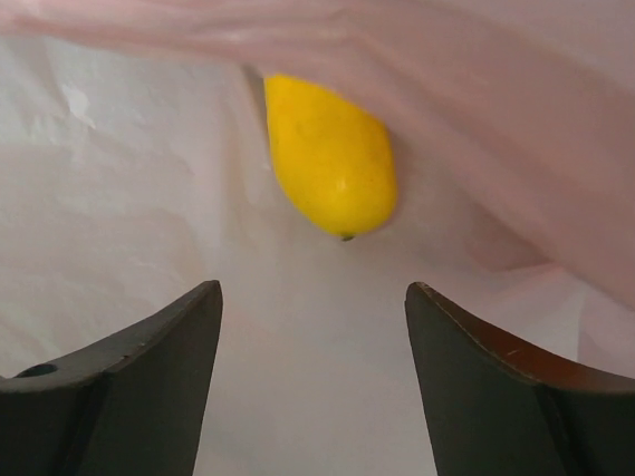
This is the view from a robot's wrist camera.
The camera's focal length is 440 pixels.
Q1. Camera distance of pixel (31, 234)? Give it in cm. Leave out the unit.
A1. 27.8

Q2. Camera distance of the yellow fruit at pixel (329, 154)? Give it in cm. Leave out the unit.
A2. 21.5

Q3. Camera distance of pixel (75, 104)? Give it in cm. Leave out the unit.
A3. 28.4

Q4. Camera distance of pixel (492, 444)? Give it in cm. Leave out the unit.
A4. 7.7

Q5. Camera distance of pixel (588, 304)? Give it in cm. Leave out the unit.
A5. 22.8

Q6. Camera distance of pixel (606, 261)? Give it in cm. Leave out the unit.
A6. 22.8

